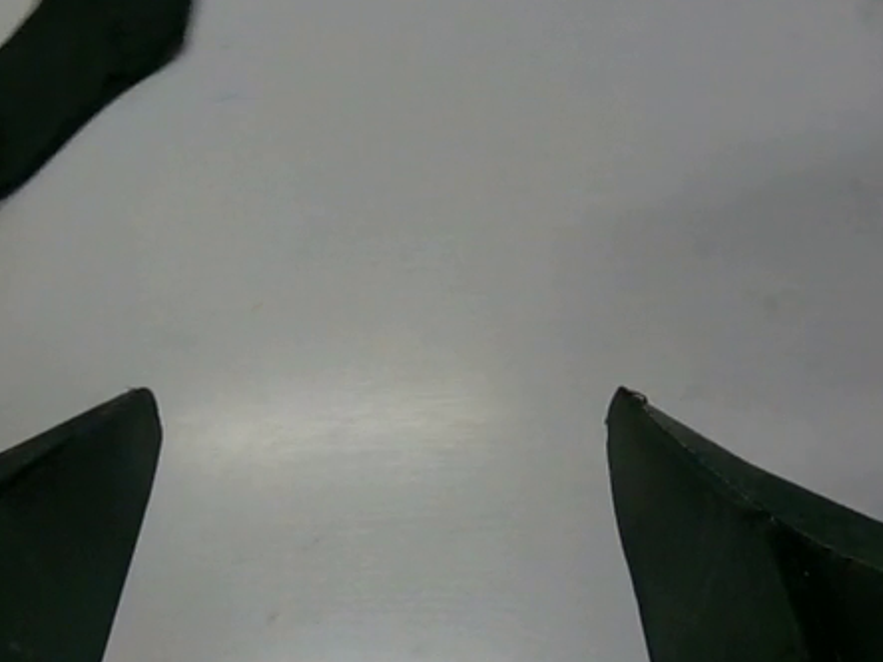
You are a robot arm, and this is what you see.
From the end effector fingertips to the partly black knitted sock @ 104,26 it is 41.9 centimeters.
